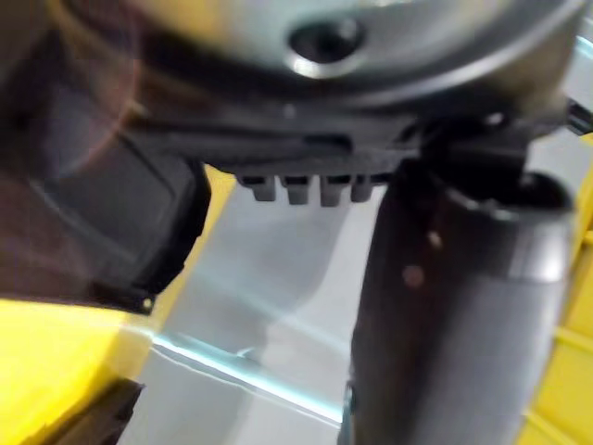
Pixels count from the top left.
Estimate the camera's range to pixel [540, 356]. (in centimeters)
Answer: 4.7 cm
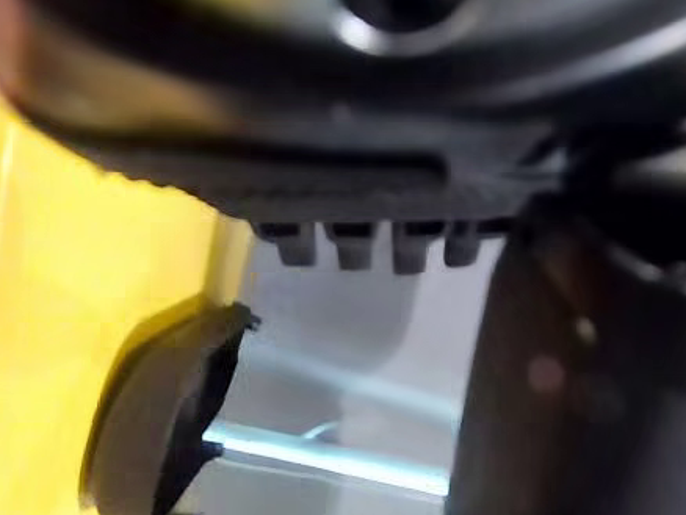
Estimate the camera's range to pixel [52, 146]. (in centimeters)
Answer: 18.3 cm
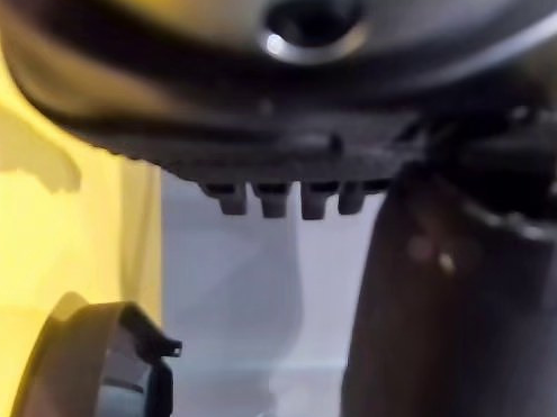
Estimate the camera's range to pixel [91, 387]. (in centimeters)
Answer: 17.8 cm
